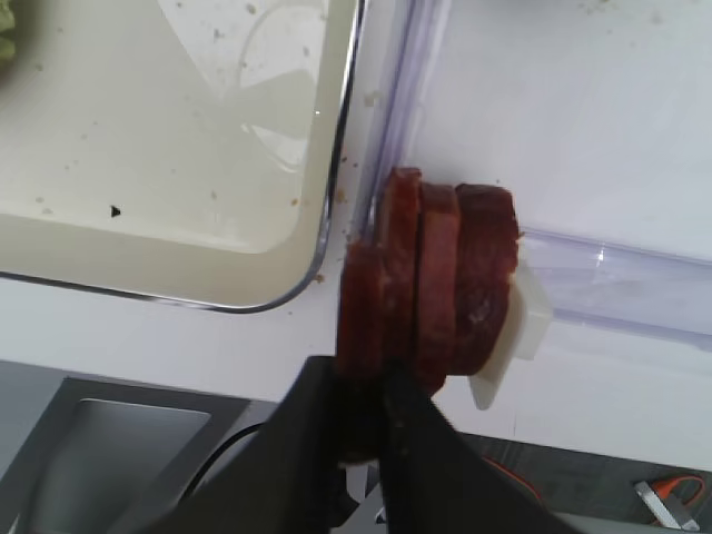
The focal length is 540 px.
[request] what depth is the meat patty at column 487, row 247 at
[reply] 14.1 centimetres
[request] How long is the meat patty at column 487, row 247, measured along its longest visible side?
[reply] 5.1 centimetres
